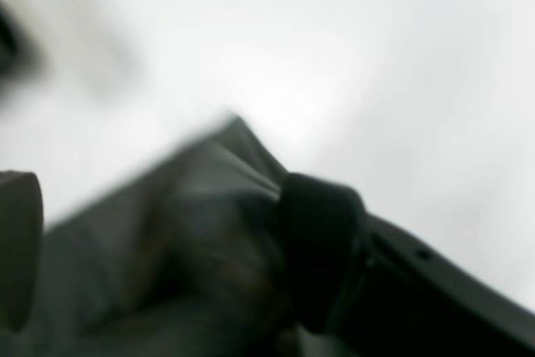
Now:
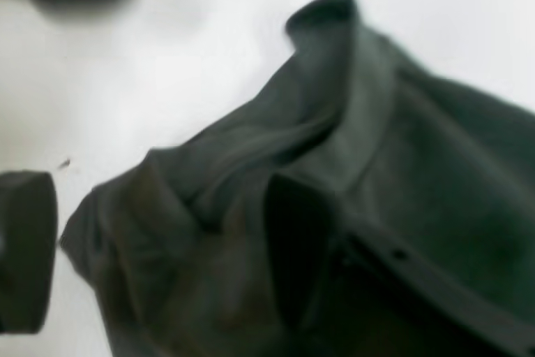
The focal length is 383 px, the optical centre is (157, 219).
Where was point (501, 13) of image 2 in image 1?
[365, 7]
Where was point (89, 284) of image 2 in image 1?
out of view
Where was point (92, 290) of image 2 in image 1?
out of view
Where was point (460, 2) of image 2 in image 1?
out of view
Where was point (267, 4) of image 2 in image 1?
out of view
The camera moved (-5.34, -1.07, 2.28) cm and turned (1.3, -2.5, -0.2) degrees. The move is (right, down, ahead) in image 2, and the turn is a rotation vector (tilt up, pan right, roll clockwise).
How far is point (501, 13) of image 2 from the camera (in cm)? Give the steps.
In image 1: (365, 7)
Lens distortion: too large to triangulate
Depth by eye ~ 21.3 cm
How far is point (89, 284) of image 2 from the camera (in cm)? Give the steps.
In image 1: out of view, so can't triangulate
Depth by eye ~ 20.1 cm
